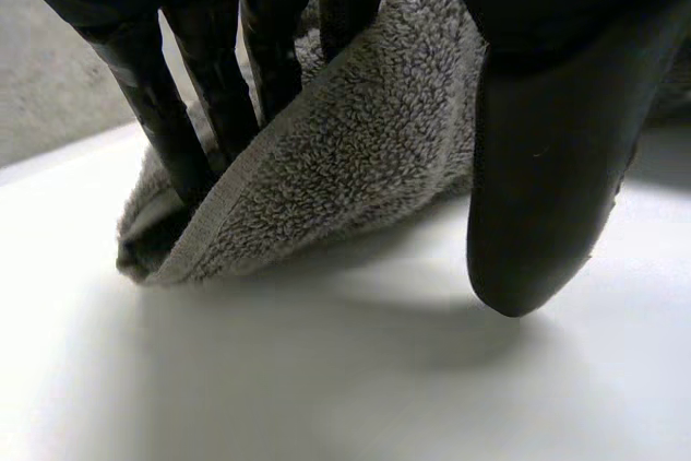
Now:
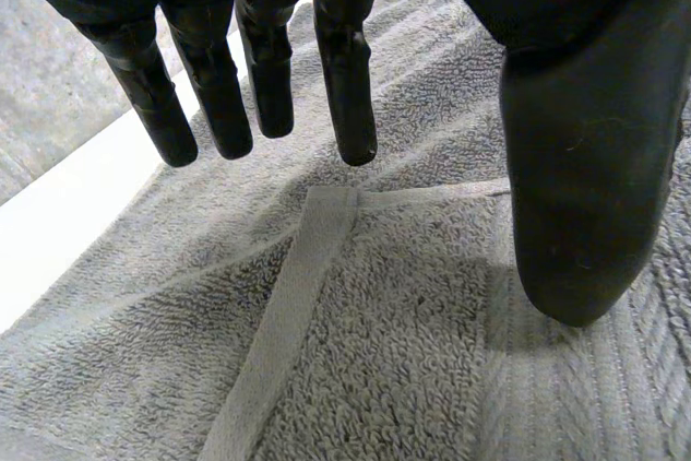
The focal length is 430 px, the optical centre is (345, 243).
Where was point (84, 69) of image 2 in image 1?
[47, 89]
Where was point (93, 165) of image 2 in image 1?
[5, 186]
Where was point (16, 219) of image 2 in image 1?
out of view
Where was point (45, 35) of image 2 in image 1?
[12, 48]
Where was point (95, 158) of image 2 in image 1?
[13, 179]
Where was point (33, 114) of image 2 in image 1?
out of view
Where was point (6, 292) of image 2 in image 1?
out of view
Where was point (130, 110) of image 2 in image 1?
[86, 139]
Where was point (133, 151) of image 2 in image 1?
[47, 181]
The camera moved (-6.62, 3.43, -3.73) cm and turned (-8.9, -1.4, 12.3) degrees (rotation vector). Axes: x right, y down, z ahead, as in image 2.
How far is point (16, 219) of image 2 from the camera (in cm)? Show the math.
Match in image 1: out of view, so can't triangulate
Depth by eye ≈ 42.2 cm
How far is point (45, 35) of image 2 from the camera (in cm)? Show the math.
Match in image 1: (12, 48)
Lens distortion: small
Corrected for the turn = (12, 48) rotated by (8.9, 1.4, -12.3) degrees = (-38, 48)
Shift in x = -38 - 45 = -83 px
Pixels from centre = -38 - 345 = -383 px
Depth = (focal length × move right - pixels from centre × move ahead) / shift = (430 × (-6.62) - (-383) × (-3.73)) / (-83) = (-2846.6 - 1428.59) / (-83) = -4275.19 / (-83) = 51.5 cm
